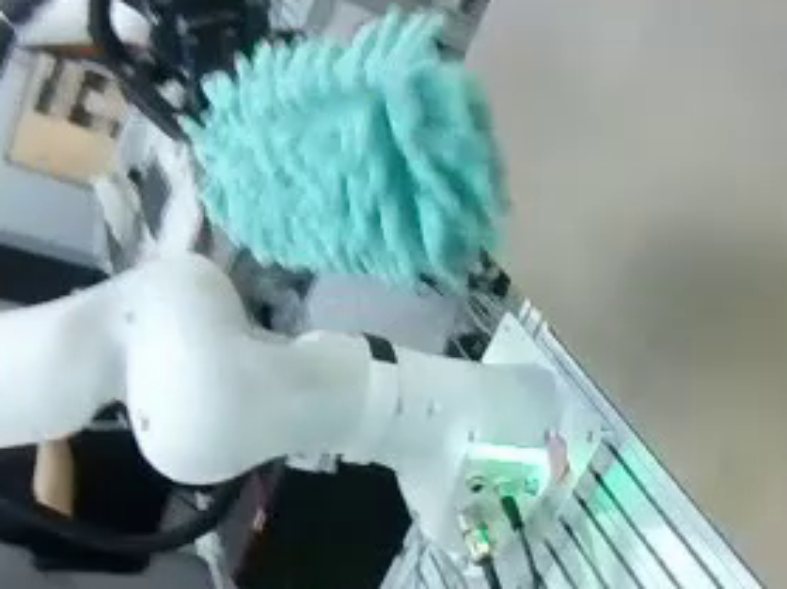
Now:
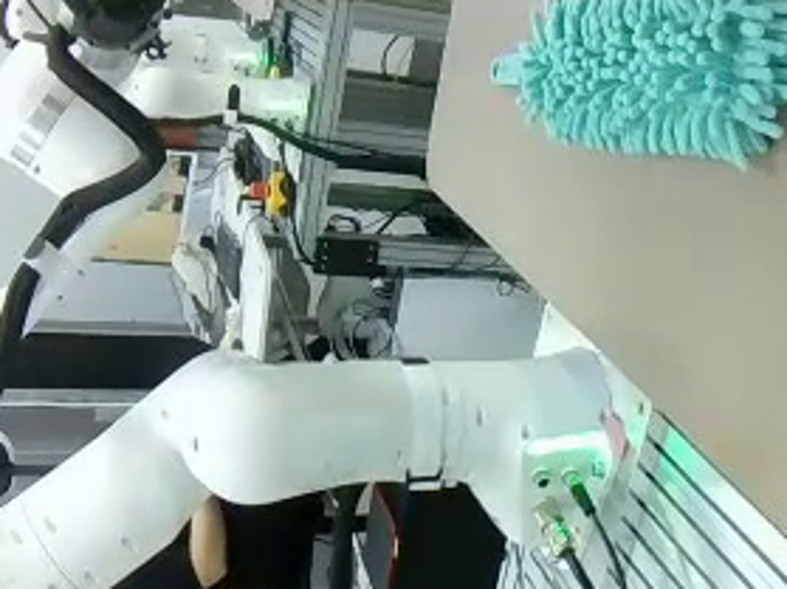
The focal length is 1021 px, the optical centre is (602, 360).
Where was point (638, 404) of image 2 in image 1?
[588, 431]
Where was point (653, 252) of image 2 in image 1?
[669, 289]
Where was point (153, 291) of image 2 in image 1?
[58, 212]
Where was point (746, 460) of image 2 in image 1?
[732, 504]
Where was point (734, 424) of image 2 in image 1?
[726, 468]
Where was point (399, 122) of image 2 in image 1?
hidden
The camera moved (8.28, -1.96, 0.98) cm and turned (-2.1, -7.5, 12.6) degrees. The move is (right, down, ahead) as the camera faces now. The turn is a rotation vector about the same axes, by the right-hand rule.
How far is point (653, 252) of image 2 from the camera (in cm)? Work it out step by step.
Same point in image 1: (669, 289)
Lens distortion: small
Corrected for the turn = (669, 289) rotated by (2.1, 7.5, -12.6) degrees = (783, 222)
Parallax in x = 783 - 653 = 130 px
Pixels from centre = 783 - 602 = 181 px
Depth = (focal length · move right - pixels from centre · move ahead) / parallax = (1021 · 8.28 - 181 · 0.98) / 130 = (8453.88 - 177.38) / 130 = 8276.5 / 130 = 63.7 cm
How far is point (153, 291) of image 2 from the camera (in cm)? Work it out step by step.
Same point in image 1: (58, 212)
Lens distortion: too large to triangulate
Estimated depth ≈ 527.1 cm
